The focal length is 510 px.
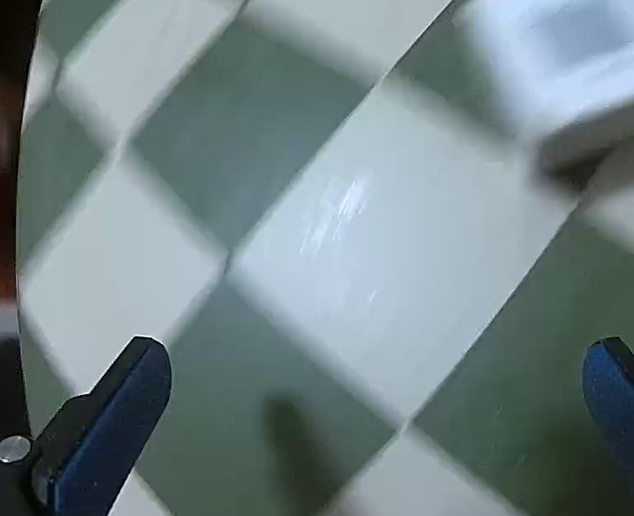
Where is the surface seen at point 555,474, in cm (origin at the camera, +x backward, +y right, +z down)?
(-11.8, 6.2, 6.1)

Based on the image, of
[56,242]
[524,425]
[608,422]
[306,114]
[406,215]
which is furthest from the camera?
[56,242]

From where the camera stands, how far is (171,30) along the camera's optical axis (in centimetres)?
20.4

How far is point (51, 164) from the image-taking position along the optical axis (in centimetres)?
21.1

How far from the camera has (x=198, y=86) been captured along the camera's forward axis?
0.623 ft

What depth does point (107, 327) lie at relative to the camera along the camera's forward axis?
17.9cm

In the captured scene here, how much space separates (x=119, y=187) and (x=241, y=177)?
5.7cm

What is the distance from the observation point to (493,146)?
14.4cm

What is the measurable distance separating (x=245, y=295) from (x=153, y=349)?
0.05 meters

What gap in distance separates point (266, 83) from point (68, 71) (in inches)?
4.76

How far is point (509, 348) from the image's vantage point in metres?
0.13

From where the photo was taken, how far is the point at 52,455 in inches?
2.97

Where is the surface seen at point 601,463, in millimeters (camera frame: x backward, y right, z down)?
(-115, 74, 58)

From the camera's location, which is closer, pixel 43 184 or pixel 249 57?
pixel 249 57

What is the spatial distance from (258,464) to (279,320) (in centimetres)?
4.6

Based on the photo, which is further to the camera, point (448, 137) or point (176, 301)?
point (176, 301)

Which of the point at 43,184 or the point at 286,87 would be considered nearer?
the point at 286,87

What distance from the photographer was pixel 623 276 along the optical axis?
4.82 inches

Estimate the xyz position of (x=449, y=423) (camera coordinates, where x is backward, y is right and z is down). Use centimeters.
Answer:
(-13.2, 3.5, 4.6)

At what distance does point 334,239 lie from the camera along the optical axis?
0.16 meters

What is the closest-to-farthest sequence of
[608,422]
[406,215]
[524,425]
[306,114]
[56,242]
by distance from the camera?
[608,422]
[524,425]
[406,215]
[306,114]
[56,242]

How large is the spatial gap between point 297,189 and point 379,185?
0.03 meters

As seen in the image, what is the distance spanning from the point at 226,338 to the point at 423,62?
111 mm
